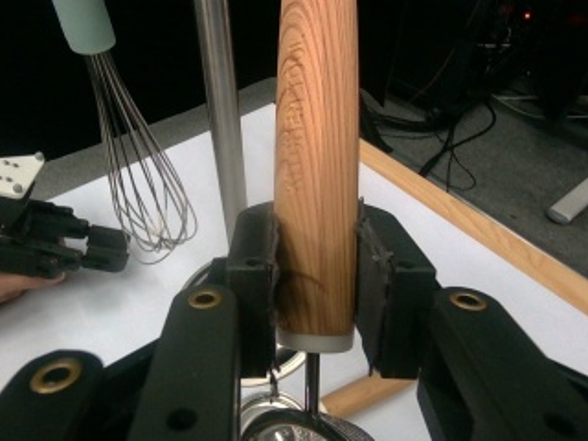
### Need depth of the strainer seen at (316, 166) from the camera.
Depth: 0.097 meters.

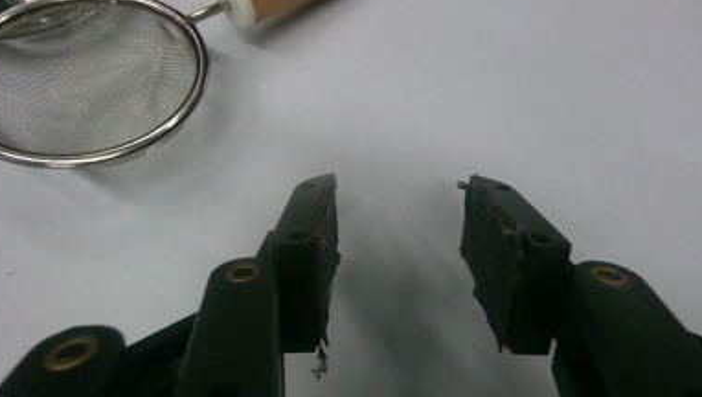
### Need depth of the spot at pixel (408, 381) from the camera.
Depth: 0.105 meters.

